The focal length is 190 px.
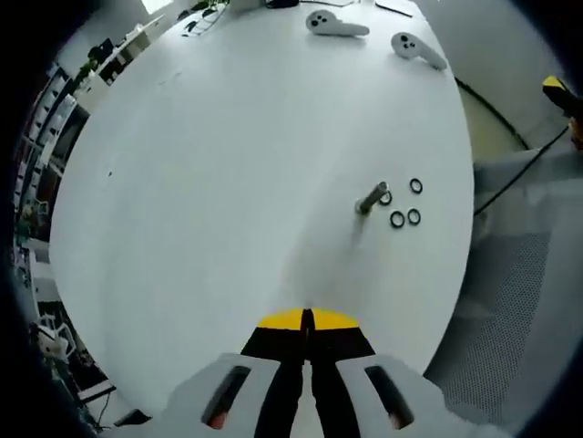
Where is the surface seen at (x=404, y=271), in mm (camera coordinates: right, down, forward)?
(105, 51, 180)

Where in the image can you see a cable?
[522, 171]

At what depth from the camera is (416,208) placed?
0.191 meters

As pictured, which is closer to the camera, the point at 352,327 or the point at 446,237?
the point at 352,327

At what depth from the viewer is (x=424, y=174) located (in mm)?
198

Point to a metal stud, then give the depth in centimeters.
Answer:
(371, 197), 15.4 centimeters

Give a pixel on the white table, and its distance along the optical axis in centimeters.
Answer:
(228, 164), 20.5 centimeters

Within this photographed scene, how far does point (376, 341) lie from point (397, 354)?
0.122ft

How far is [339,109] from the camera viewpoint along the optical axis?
0.216m

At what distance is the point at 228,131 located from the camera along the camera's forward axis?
214 mm

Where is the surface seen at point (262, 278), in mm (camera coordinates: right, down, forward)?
(-41, 55, 183)

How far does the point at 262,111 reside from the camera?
218 mm

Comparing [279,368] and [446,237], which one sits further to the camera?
[446,237]

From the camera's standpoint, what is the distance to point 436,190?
19.5 cm

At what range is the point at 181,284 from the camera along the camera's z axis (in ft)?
0.597

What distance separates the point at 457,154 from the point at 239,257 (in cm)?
32.2

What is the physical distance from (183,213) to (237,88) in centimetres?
20.0

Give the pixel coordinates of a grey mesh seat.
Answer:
[510, 301]

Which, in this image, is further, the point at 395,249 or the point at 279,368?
the point at 395,249

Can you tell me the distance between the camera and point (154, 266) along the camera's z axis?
0.186m

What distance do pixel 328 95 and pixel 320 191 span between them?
0.144 metres
